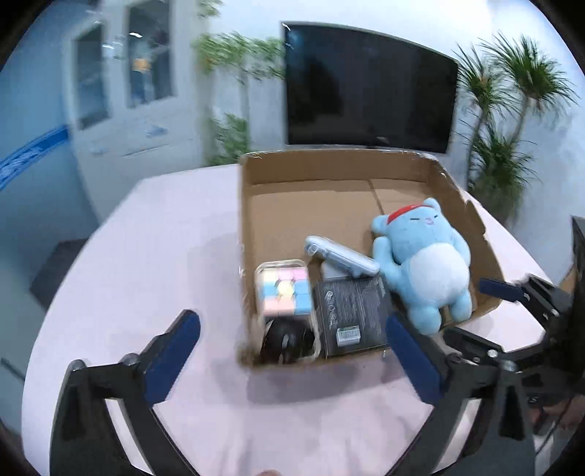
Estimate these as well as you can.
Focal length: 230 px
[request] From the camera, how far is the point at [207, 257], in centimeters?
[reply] 40.3
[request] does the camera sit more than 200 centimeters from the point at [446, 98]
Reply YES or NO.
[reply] NO
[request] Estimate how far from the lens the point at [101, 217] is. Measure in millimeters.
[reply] 993
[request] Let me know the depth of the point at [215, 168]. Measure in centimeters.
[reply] 76.7
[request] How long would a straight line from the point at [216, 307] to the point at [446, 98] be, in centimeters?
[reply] 151.2
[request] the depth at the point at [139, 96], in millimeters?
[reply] 688
